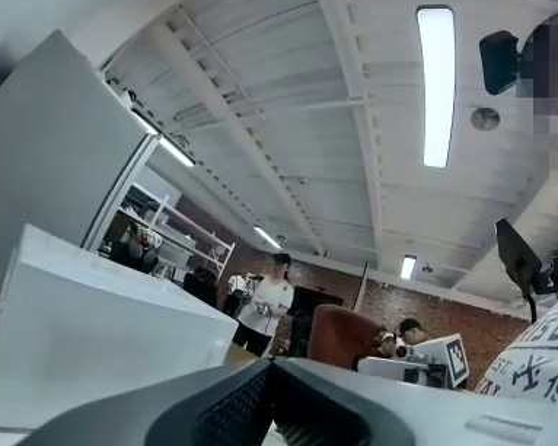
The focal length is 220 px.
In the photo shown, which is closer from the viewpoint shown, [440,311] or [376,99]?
[376,99]

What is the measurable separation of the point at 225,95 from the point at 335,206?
229.8cm

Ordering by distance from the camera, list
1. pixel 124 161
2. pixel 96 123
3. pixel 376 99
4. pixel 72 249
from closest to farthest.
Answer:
1. pixel 72 249
2. pixel 96 123
3. pixel 124 161
4. pixel 376 99

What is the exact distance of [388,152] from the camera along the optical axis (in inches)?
87.73

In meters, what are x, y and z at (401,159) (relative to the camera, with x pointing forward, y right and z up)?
(2.224, 1.312, 0.707)

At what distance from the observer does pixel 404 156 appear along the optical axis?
217.8 centimetres

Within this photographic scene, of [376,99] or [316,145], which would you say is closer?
[376,99]

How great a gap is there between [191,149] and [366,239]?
3606mm

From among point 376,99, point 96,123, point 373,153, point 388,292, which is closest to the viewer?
point 96,123

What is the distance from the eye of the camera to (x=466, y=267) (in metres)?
3.372

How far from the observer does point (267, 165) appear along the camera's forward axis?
10.434 ft

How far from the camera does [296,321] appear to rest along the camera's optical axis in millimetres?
3277

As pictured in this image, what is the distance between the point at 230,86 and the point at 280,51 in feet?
2.412

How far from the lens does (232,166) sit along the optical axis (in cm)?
365.8

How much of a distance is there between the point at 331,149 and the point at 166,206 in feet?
8.723

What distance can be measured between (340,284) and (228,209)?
9.479 feet

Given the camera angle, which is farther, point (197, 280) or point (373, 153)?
point (197, 280)

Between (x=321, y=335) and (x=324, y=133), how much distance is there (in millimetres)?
2450

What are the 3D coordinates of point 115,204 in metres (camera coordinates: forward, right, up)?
(0.701, -0.599, 0.084)

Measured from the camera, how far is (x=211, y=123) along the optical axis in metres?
2.687

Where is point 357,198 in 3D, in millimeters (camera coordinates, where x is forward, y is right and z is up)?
(3194, 1159, 370)

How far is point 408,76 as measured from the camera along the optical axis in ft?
4.772

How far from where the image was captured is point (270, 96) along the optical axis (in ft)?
7.139
